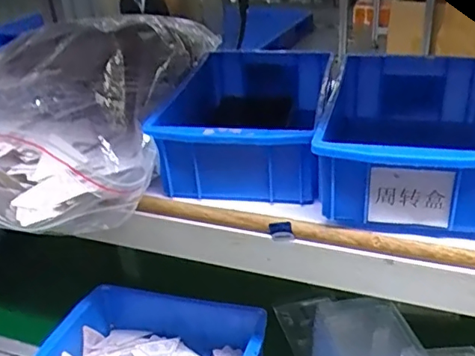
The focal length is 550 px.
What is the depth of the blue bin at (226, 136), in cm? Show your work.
Edges: (142, 126), (315, 126)
True span ≈ 15.3 cm
Apparent span = 315 - 142 = 173 px
Distance from the camera = focal length · true span / apparent span = 550 · 15.3 / 173 = 48.6 cm
